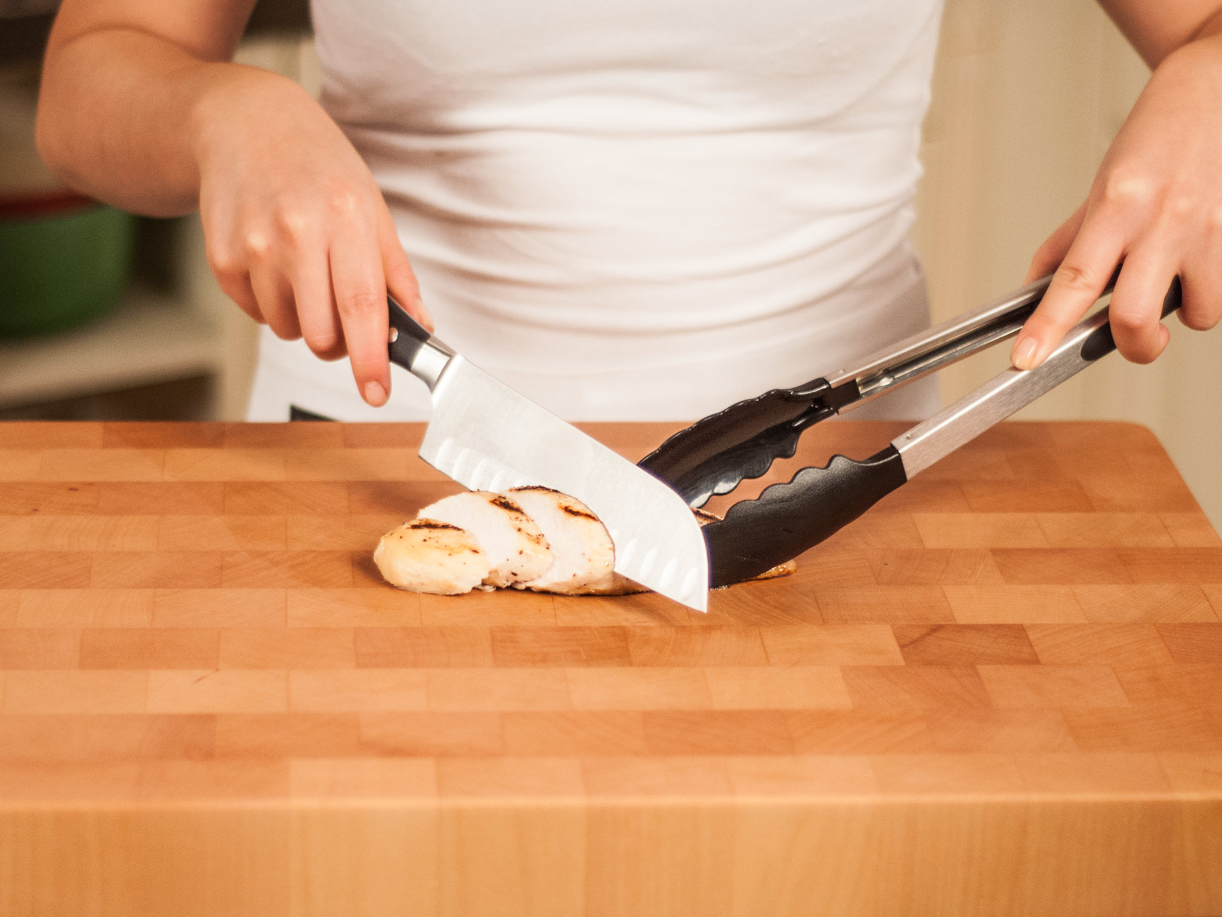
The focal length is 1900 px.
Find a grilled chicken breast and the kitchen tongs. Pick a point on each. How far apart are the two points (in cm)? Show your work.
Grilled chicken breast: at (510, 545), depth ≈ 79.2 cm
Kitchen tongs: at (838, 393), depth ≈ 81.9 cm
Gap in the image plane ≈ 15.5 cm
Depth gap = 81.9 − 79.2 = 2.7 cm
Distance = √(gap in the image plane² + depth gap²) = √(15.5² + 2.7²) = 15.7 cm
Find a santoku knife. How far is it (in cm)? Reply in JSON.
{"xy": [555, 461], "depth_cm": 81.5}
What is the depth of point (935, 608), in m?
0.805
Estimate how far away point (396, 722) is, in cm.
72.2
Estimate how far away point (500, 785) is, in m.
0.696
